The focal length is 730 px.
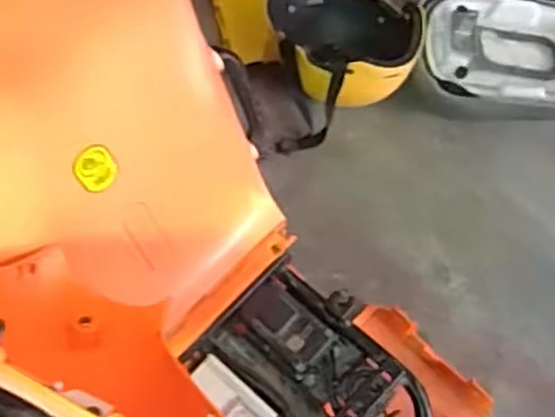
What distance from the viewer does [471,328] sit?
1081 mm

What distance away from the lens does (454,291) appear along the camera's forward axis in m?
1.109

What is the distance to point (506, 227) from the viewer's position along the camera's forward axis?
45.94 inches

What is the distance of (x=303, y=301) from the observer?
79.9 cm

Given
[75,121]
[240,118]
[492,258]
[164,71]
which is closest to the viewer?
[75,121]

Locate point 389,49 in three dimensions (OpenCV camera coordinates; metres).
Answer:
(0.184, -0.262, 1.226)

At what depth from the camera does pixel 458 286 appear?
1114mm

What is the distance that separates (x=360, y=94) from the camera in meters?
1.178

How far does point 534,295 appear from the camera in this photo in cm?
111.2

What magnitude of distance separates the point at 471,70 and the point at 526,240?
0.301m

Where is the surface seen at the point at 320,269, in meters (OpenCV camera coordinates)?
(0.064, 0.093, 1.125)

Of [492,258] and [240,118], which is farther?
[492,258]

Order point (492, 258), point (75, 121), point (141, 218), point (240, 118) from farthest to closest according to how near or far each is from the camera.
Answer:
point (492, 258), point (240, 118), point (141, 218), point (75, 121)

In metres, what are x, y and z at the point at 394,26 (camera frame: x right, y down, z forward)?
(0.191, -0.299, 1.217)

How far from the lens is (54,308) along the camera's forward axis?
22.77 inches

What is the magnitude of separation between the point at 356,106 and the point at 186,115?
0.619 metres

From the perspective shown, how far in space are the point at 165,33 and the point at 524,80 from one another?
0.825 metres

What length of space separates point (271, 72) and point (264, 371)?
2.044 feet

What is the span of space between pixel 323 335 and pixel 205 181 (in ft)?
0.699

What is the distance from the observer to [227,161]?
2.371 ft

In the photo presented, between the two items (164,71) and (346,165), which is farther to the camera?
(346,165)

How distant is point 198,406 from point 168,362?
4.3cm
